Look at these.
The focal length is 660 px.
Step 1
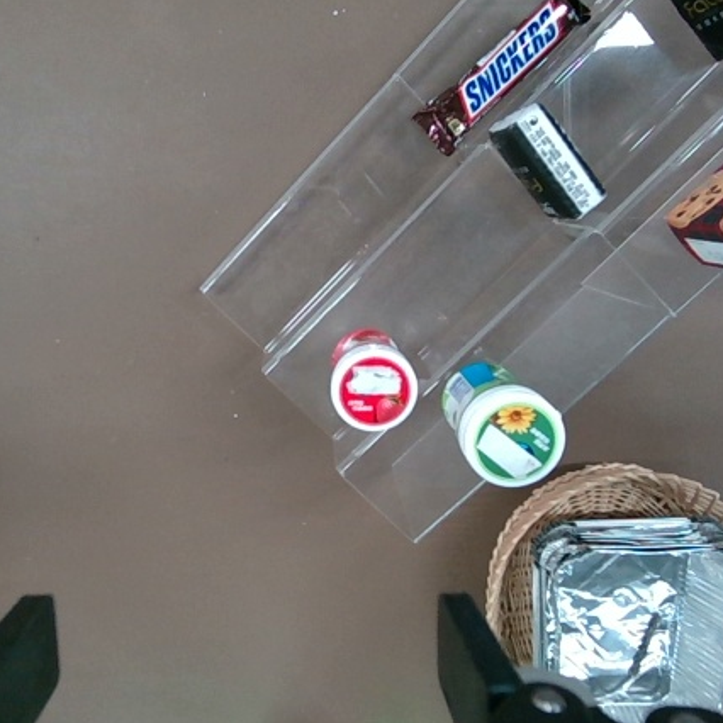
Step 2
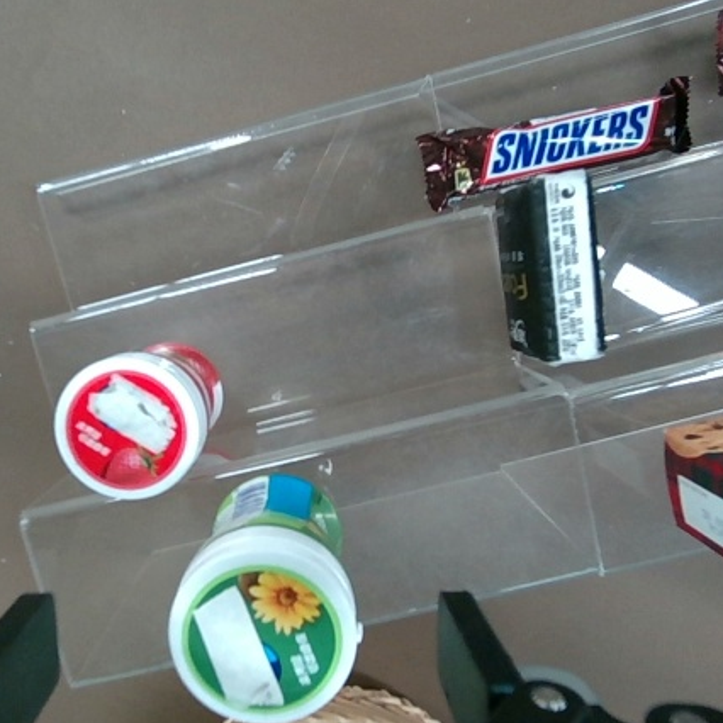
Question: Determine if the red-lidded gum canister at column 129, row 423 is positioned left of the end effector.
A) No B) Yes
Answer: B

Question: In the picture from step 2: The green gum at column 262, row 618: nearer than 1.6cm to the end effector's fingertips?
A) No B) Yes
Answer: A

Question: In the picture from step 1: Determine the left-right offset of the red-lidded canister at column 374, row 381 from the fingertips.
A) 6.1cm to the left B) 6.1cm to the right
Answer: B

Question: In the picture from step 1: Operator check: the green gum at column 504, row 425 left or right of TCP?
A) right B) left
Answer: A

